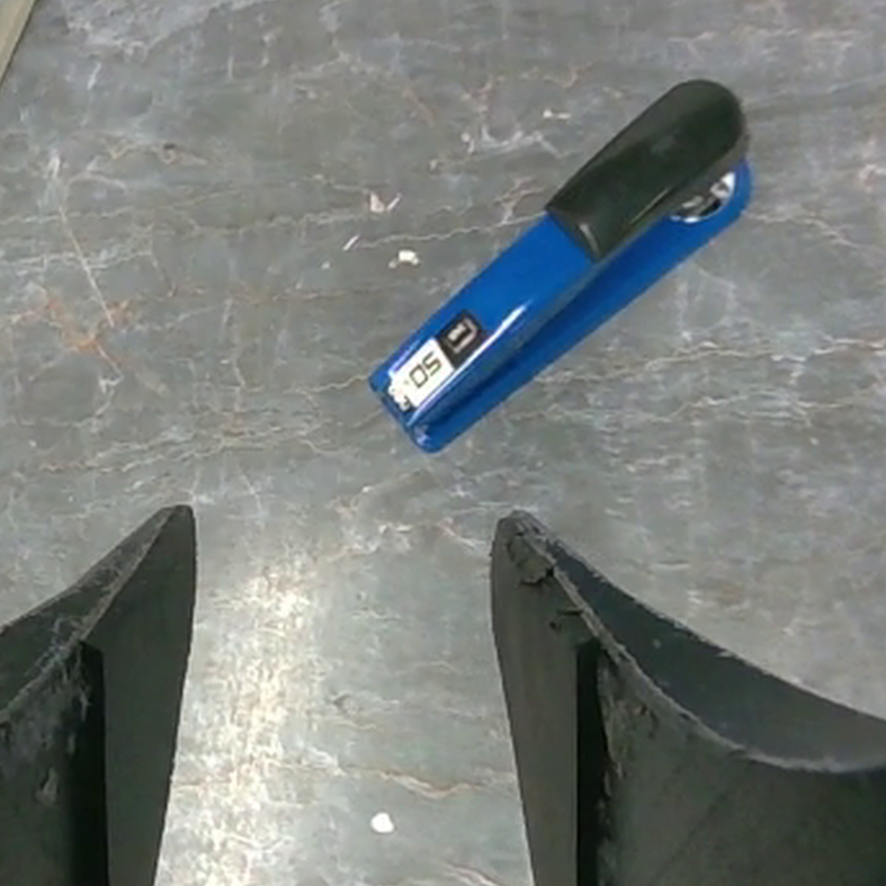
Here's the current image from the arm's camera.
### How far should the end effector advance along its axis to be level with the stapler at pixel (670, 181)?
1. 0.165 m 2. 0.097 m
1

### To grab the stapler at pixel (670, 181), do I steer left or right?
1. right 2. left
1

